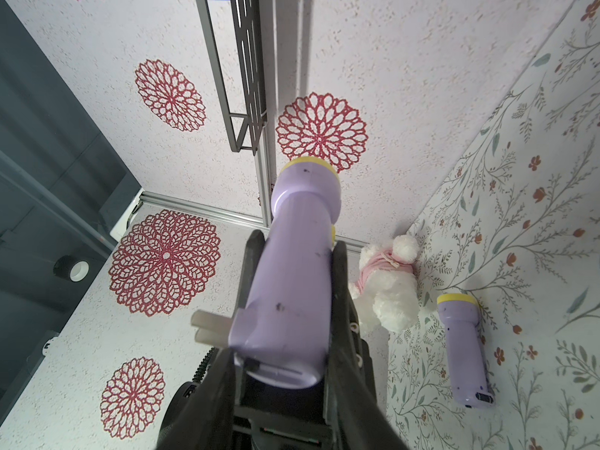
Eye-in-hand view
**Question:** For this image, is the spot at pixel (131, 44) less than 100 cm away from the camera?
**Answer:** yes

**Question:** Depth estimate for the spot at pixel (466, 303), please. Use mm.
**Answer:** about 355 mm

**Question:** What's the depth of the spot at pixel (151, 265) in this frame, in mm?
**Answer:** about 830 mm

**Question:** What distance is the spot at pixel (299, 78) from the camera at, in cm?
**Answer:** about 47.8 cm

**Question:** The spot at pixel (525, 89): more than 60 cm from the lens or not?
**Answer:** no

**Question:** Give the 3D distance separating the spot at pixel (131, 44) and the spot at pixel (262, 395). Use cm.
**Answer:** about 63.8 cm

